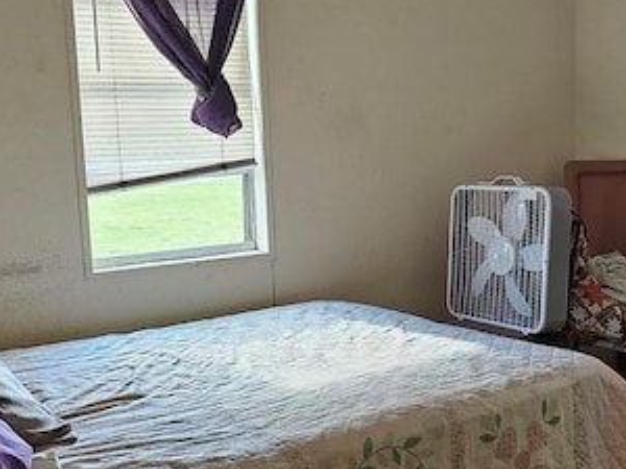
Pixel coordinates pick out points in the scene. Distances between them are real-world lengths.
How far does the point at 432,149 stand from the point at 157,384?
1877 millimetres

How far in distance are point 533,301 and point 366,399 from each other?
116 centimetres

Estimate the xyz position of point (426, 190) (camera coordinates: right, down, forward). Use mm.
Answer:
(491, -187, 3718)

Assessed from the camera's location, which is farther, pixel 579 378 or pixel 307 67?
pixel 307 67

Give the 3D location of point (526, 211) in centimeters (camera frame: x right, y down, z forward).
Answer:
(75, -8, 302)

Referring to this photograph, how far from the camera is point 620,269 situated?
3513 mm

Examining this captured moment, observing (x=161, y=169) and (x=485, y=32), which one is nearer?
(x=161, y=169)

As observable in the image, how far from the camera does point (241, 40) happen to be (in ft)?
10.7

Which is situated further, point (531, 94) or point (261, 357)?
point (531, 94)

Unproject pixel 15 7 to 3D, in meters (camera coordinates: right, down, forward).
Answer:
(-0.94, -0.72, 2.84)

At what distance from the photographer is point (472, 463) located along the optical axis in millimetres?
2015

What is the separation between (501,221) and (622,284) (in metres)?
0.66

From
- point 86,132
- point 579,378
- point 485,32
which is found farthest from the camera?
point 485,32

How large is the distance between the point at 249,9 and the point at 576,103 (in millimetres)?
1738

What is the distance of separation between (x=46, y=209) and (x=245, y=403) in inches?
48.0

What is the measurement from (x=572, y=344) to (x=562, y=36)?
1.61m

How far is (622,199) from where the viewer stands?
150 inches

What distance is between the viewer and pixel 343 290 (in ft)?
11.6

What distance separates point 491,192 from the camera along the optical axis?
3221 millimetres

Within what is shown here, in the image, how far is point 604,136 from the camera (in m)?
4.00

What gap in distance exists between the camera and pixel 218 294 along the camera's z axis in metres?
3.28

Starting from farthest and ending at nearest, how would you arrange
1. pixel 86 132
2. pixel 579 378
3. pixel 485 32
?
pixel 485 32 > pixel 86 132 > pixel 579 378

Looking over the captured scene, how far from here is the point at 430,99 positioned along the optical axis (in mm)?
3700
